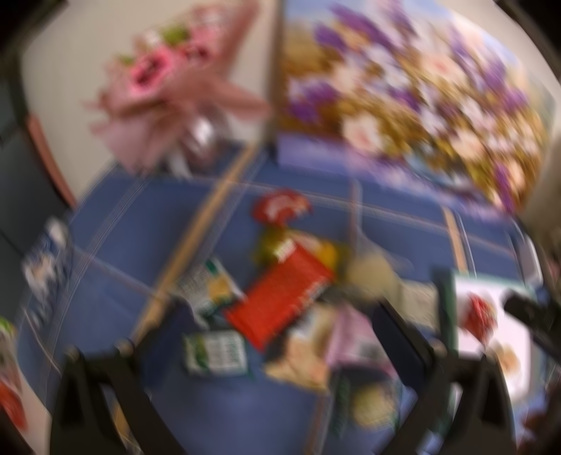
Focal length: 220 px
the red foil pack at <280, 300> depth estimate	22.6 cm
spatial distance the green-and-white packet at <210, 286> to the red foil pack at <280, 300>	8.1 cm
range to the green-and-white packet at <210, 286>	23.2 cm
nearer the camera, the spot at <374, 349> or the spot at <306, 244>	The spot at <374, 349>
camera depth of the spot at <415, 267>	27.3 cm
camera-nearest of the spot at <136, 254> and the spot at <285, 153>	The spot at <136, 254>
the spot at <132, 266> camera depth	27.5 cm
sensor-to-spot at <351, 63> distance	23.8 cm
